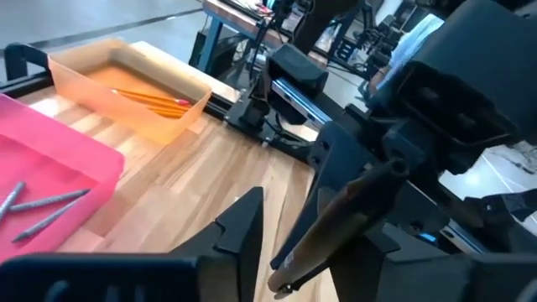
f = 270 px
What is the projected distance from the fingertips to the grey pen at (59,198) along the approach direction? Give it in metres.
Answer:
0.221m.
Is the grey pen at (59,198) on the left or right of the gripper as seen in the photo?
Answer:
It's left for the grey pen at (59,198).
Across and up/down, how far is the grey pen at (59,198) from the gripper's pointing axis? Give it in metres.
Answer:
The gripper should go 0.295m left and 0.124m down.
